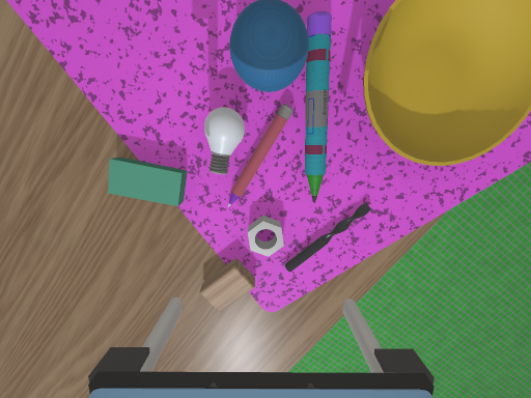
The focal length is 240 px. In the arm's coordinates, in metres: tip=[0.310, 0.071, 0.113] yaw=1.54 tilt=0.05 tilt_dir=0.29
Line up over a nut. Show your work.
Nut: at (269, 245)
Spot straight below the gripper: (261, 235)
Gap right in the picture ≈ 0.007 m
Gap up in the picture ≈ -0.006 m
Picture right, in the arm's axes = (cos(yaw), sin(yaw)) = (cos(1.54), sin(1.54)) = (0.031, 1.000)
Picture up, in the arm's axes = (-sin(yaw), cos(yaw)) = (-1.000, 0.031)
Move = gap right · picture right + gap up · picture up = 0.007 · (0.031, 1.000) + (-0.006) · (-1.000, 0.031) = (0.006, 0.007) m
Target = tip + move = (0.310, 0.071) + (0.006, 0.007) = (0.316, 0.078) m
Distance to move = √(0.006² + 0.007²) = 0.009 m
Lined up before the move (within 0.02 m)? 0.009 < 0.02, so yes
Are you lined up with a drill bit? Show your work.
Drill bit: at (326, 238)
Spot straight below the gripper: (261, 235)
Gap right in the picture ≈ 0.064 m
Gap up in the picture ≈ 0.000 m
Picture right, in the arm's axes = (cos(yaw), sin(yaw)) = (cos(1.54), sin(1.54)) = (0.031, 1.000)
Picture up, in the arm's axes = (-sin(yaw), cos(yaw)) = (-1.000, 0.031)
Move = gap right · picture right + gap up · picture up = 0.064 · (0.031, 1.000) + 0.000 · (-1.000, 0.031) = (0.002, 0.064) m
Target = tip + move = (0.310, 0.071) + (0.002, 0.064) = (0.312, 0.135) m
Distance to move = √(0.002² + 0.064²) = 0.064 m
Lined up (within 0.02 m)? 0.064 ≥ 0.02, so no
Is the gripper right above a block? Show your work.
Block: at (227, 285)
Spot straight below the gripper: (261, 235)
Gap right in the picture ≈ -0.034 m
Gap up in the picture ≈ -0.045 m
Picture right, in the arm's axes = (cos(yaw), sin(yaw)) = (cos(1.54), sin(1.54)) = (0.031, 1.000)
Picture up, in the arm's axes = (-sin(yaw), cos(yaw)) = (-1.000, 0.031)
Move = gap right · picture right + gap up · picture up = -0.034 · (0.031, 1.000) + (-0.045) · (-1.000, 0.031) = (0.044, -0.035) m
Target = tip + move = (0.310, 0.071) + (0.044, -0.035) = (0.354, 0.036) m
Distance to move = √(0.044² + (-0.035)²) = 0.056 m
Lined up (within 0.02 m)? 0.056 ≥ 0.02, so no
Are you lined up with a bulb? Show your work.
Bulb: at (223, 137)
Spot straight below the gripper: (261, 235)
Gap right in the picture ≈ -0.031 m
Gap up in the picture ≈ 0.097 m
Picture right, in the arm's axes = (cos(yaw), sin(yaw)) = (cos(1.54), sin(1.54)) = (0.031, 1.000)
Picture up, in the arm's axes = (-sin(yaw), cos(yaw)) = (-1.000, 0.031)
Move = gap right · picture right + gap up · picture up = -0.031 · (0.031, 1.000) + 0.097 · (-1.000, 0.031) = (-0.098, -0.028) m
Target = tip + move = (0.310, 0.071) + (-0.098, -0.028) = (0.212, 0.043) m
Distance to move = √((-0.098)² + (-0.028)²) = 0.102 m
Lined up (within 0.02 m)? 0.102 ≥ 0.02, so no
